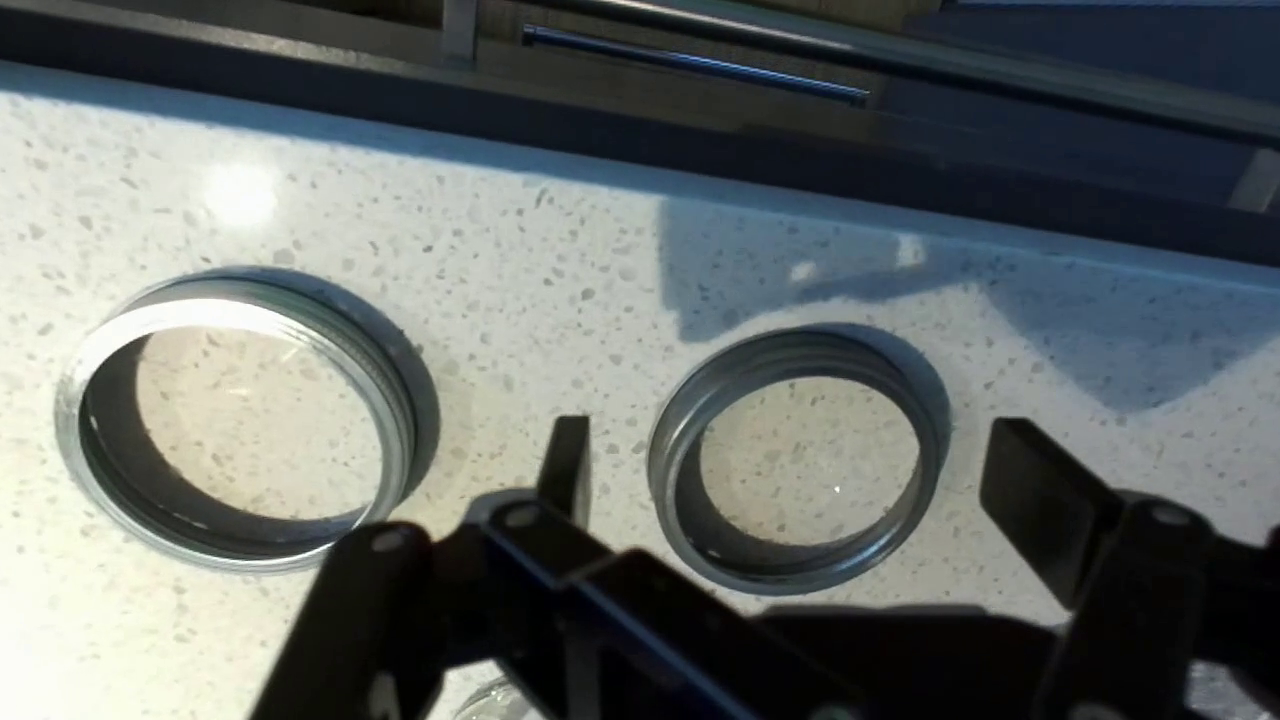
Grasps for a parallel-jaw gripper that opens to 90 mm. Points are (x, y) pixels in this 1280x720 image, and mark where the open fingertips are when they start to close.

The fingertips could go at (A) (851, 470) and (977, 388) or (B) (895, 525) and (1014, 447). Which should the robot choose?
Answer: A

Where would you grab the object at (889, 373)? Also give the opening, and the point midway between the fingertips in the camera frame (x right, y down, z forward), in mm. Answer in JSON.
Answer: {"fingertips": [[862, 435], [956, 392]], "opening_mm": 31, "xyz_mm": [82, 16, 227]}

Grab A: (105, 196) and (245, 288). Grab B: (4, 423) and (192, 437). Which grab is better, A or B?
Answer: B

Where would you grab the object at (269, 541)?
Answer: [[47, 312], [167, 379]]

